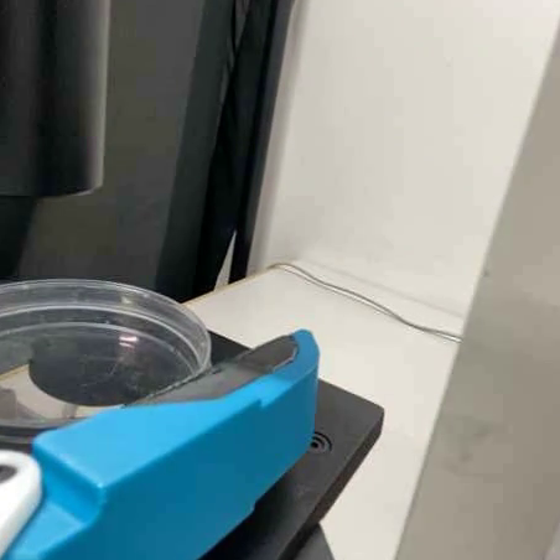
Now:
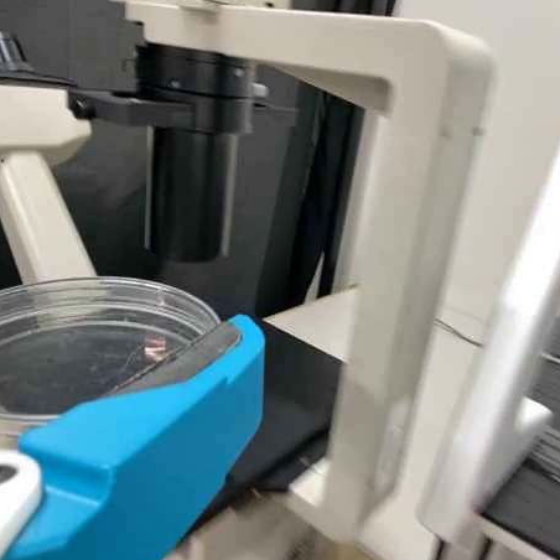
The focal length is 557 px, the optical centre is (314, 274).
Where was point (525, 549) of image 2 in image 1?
out of view
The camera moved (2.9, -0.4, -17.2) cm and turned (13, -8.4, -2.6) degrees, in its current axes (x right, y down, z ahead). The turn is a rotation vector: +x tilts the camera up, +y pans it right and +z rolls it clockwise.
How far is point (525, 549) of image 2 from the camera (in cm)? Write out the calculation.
In image 1: out of view, so can't triangulate
Depth ≈ 29.2 cm
